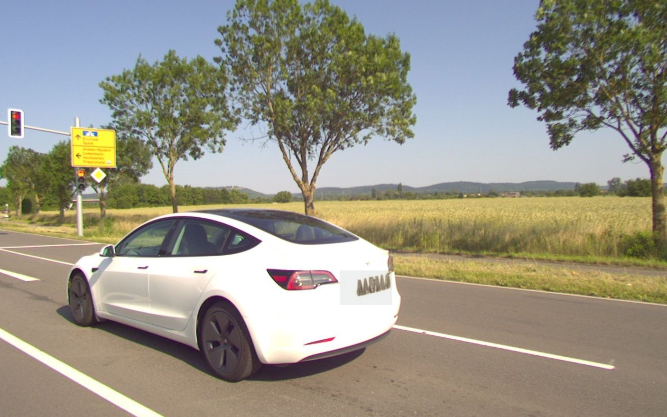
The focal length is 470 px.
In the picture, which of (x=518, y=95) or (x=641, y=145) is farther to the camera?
(x=518, y=95)

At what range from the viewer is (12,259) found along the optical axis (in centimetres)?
1359

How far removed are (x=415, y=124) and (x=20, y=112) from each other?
19795 millimetres

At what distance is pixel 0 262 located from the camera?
1273 centimetres

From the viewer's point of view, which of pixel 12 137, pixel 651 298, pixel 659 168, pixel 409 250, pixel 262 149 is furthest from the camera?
pixel 262 149

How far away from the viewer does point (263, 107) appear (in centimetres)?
2646

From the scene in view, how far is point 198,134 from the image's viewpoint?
31830 mm

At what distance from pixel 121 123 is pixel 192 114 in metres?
7.81

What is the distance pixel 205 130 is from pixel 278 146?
10744 millimetres

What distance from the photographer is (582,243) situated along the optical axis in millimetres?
16335

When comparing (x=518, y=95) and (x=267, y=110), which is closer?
(x=518, y=95)

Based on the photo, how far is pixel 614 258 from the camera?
48.1 feet

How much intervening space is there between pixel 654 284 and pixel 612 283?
721mm

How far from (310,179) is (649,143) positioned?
14.8 m

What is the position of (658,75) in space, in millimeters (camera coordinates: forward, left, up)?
(15265, -10010, 4010)

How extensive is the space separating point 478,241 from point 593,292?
10110mm

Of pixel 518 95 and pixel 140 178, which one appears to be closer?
pixel 518 95

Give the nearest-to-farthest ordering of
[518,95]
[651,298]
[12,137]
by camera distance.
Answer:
[651,298], [518,95], [12,137]

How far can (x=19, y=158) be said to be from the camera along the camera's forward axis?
62.0 meters

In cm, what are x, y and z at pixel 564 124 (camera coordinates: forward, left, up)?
(1862, -878, 314)

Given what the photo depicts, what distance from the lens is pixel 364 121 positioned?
25.3 meters

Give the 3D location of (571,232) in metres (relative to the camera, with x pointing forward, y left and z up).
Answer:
(19.76, -9.56, -0.93)

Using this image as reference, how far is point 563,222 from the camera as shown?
21.8 meters
